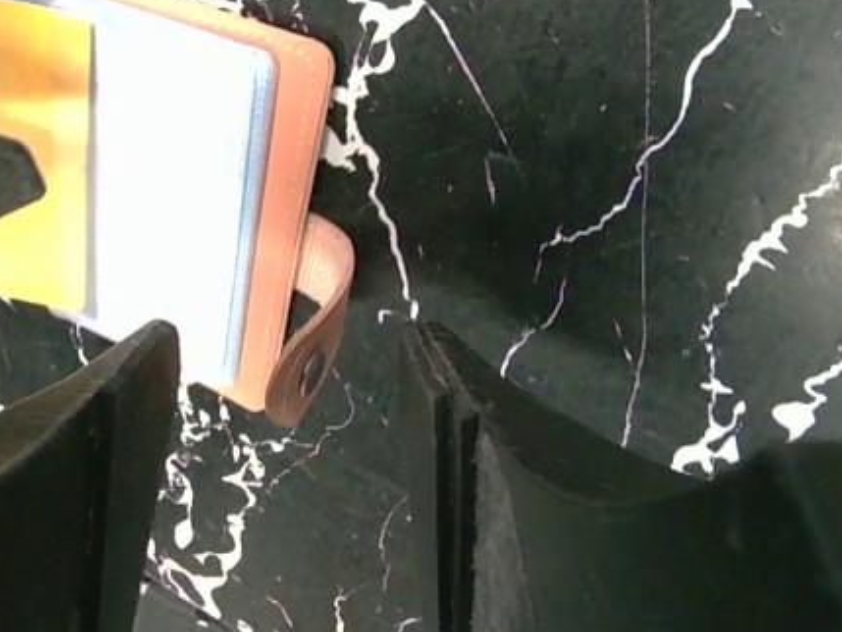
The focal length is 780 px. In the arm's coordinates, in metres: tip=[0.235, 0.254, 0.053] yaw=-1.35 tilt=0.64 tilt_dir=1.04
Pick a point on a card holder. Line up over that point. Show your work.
Card holder: at (303, 254)
Spot straight below the gripper: (364, 259)
Gap right in the image ≈ -0.014 m
Gap up in the image ≈ -0.001 m
Image right, in the arm's axes = (cos(yaw), sin(yaw)) = (cos(-1.35), sin(-1.35)) = (0.219, -0.976)
Image up, in the arm's axes = (-sin(yaw), cos(yaw)) = (0.976, 0.219)
Move = gap right × image right + gap up × image up = -0.014 × (0.219, -0.976) + (-0.001) × (0.976, 0.219) = (-0.004, 0.013) m
New position = tip + move = (0.235, 0.254) + (-0.004, 0.013) = (0.231, 0.267) m
Length of the move = √((-0.004)² + 0.013²) = 0.014 m
Lined up before the move (within 0.02 m)? 0.014 < 0.02, so yes
